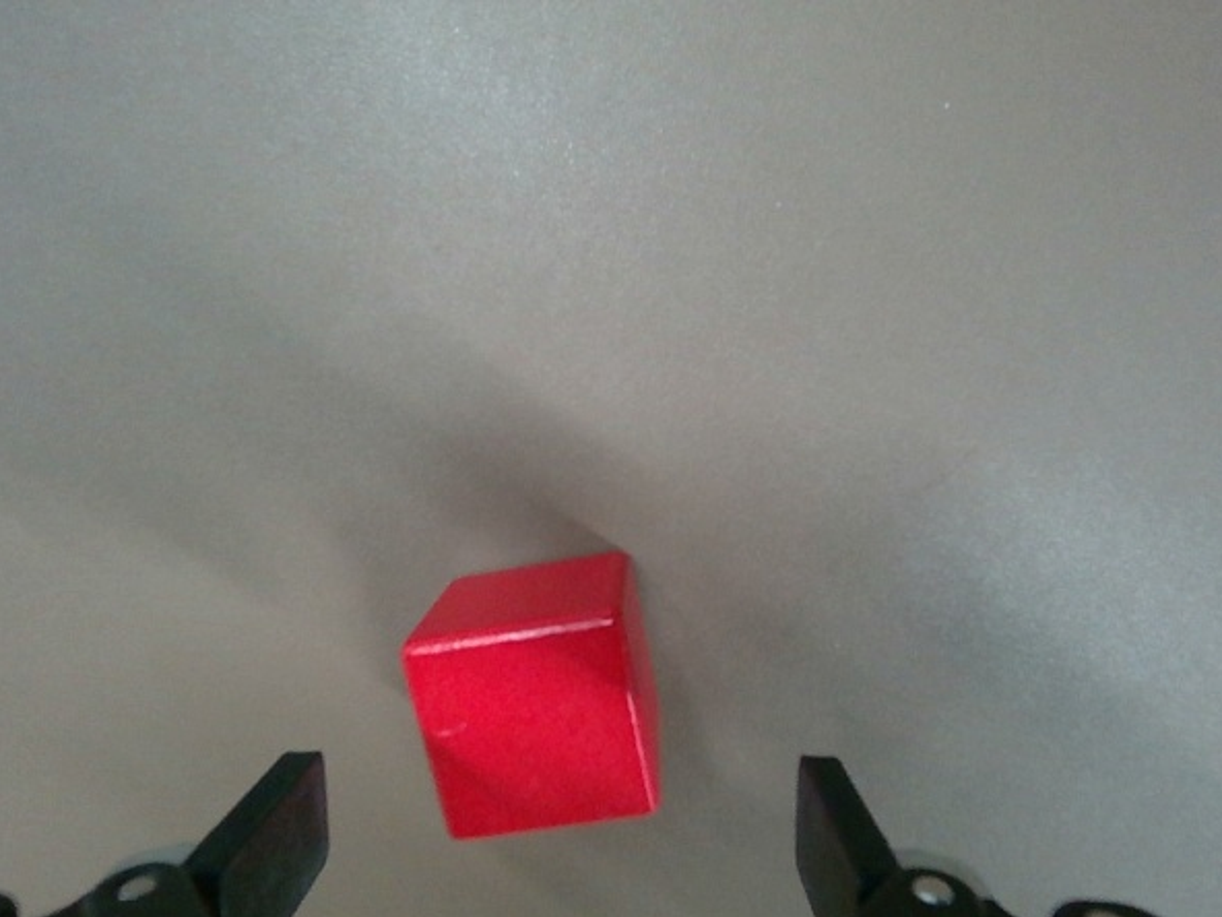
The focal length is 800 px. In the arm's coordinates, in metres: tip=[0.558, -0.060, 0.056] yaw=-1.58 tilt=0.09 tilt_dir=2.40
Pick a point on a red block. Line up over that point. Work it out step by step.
Red block: pixel (537, 699)
Going straight down, the gripper lands at: (568, 781)
Gap right in the image ~ -0.006 m
Gap up in the image ~ 0.020 m
Image right, in the arm's axes = (cos(yaw), sin(yaw)) = (cos(-1.58), sin(-1.58)) = (-0.009, -1.000)
Image up, in the arm's axes = (-sin(yaw), cos(yaw)) = (1.000, -0.009)
Move = gap right * image right + gap up * image up = -0.006 * (-0.009, -1.000) + 0.020 * (1.000, -0.009) = (0.020, 0.006) m
Goal = tip + move = (0.558, -0.060) + (0.020, 0.006) = (0.578, -0.054) m
Distance to move = sqrt(0.020**2 + 0.006**2) = 0.021 m
Already lined up (within 0.02 m)? 0.021 >= 0.02, so no
